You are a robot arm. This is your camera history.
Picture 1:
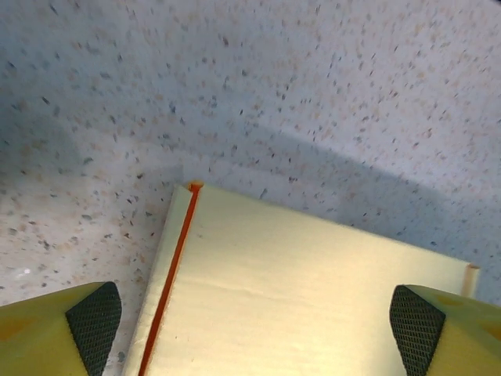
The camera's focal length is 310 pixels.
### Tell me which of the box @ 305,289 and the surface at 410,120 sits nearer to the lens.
The box @ 305,289

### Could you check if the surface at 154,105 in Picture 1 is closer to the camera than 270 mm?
Yes

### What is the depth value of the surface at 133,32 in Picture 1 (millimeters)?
Approximately 145 mm

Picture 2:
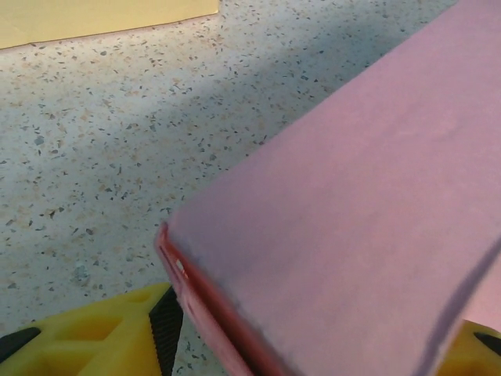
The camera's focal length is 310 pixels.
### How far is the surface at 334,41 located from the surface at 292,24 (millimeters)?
Approximately 32 mm

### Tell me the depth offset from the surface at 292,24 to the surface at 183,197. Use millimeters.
Approximately -60 mm

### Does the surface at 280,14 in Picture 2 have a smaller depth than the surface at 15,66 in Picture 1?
No

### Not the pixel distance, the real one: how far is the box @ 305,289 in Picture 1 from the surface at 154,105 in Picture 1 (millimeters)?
Approximately 109 mm

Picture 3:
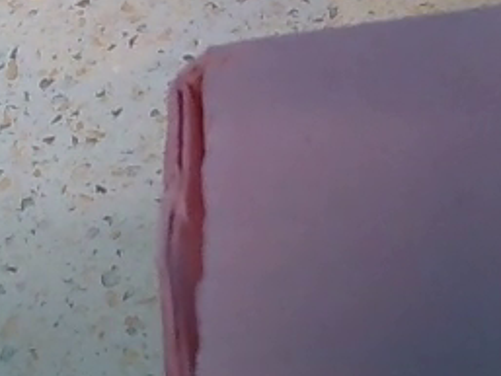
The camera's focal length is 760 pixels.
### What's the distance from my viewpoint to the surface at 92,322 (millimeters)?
Approximately 157 mm

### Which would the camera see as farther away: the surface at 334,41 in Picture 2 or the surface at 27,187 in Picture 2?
The surface at 334,41 in Picture 2

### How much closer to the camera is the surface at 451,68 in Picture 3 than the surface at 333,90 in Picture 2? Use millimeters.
148 mm

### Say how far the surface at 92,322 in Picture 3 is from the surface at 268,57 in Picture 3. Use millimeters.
Approximately 116 mm

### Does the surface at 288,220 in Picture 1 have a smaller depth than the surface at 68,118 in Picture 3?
Yes

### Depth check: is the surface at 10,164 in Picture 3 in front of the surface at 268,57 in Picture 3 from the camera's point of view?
No

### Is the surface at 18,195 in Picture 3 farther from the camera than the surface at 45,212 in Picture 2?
Yes

